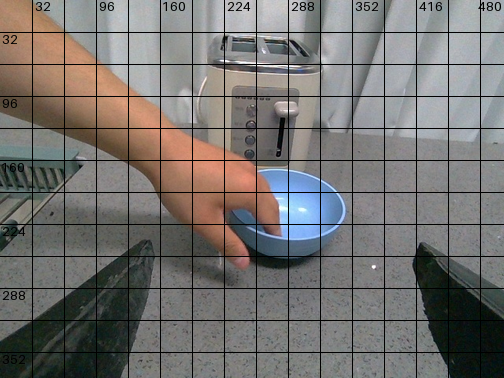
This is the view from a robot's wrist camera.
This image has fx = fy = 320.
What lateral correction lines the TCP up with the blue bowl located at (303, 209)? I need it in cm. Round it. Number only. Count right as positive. 6
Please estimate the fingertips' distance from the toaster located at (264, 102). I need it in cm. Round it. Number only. 34
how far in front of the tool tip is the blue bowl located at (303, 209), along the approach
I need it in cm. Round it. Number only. 28
